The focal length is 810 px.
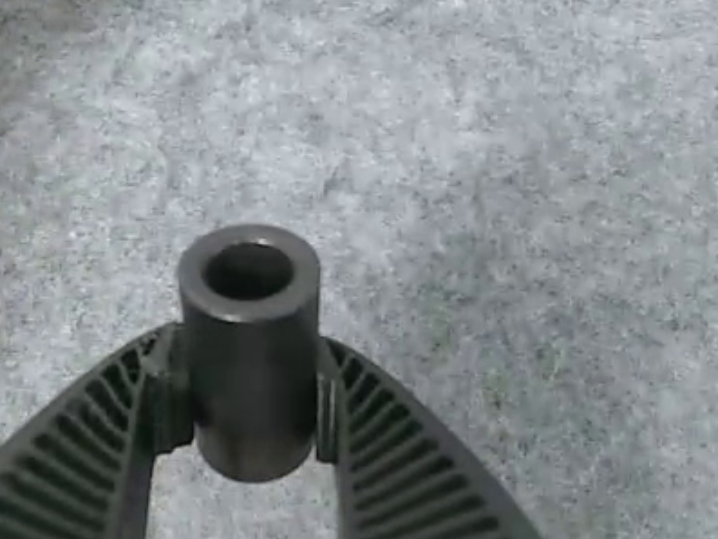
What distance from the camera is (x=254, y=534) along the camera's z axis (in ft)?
0.725

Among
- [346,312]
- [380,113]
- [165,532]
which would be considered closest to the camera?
[165,532]

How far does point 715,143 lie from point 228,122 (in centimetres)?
15.6

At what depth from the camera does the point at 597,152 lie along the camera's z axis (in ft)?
0.870

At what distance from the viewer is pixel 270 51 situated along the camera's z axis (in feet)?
0.910

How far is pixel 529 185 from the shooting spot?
0.854ft

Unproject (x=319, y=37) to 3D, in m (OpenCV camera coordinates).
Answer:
(-0.014, -0.081, 0.280)

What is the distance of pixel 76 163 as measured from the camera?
26.0cm

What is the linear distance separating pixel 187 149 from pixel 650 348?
0.153 m

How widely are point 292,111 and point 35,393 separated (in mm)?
119

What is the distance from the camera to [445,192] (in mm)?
259

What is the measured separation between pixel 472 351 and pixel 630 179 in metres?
0.076

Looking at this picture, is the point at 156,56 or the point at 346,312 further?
the point at 156,56

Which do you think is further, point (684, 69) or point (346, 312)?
point (684, 69)

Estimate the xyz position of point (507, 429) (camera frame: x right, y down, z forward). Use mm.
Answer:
(41, 44, 233)

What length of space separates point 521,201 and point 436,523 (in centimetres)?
17.7

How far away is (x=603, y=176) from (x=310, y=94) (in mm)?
98

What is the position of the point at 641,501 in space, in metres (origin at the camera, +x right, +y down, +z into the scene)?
(0.074, 0.061, 0.227)

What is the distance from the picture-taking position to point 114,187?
25.7 centimetres

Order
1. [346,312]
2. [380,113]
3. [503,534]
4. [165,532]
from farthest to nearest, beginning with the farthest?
[380,113]
[346,312]
[165,532]
[503,534]

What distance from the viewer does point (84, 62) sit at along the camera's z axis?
27.5 centimetres

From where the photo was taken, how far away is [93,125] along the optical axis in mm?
265

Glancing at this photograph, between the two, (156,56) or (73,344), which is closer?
(73,344)
